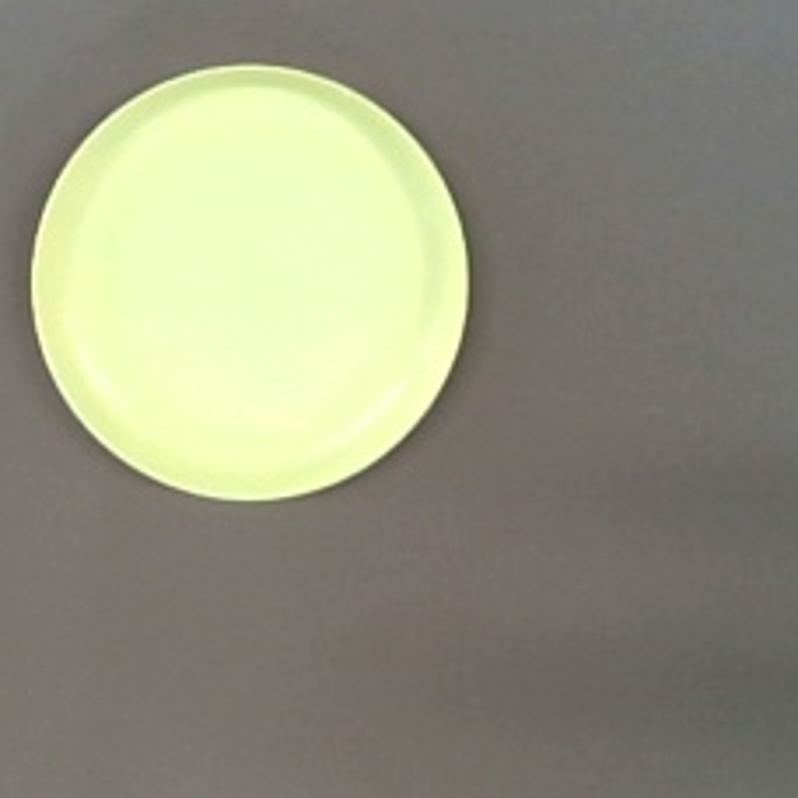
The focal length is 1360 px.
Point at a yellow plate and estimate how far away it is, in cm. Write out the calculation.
Pixel: (246, 253)
Edges: (33, 283), (467, 283)
Size in the image = 467 - 33 = 434 px
Actual size ≈ 18.5 cm
Distance = focal length · actual size / size in the image = 1360 · 18.5 / 434 = 58.0 cm
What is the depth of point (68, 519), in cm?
62.1
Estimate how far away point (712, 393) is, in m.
0.59
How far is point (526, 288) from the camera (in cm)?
58.3
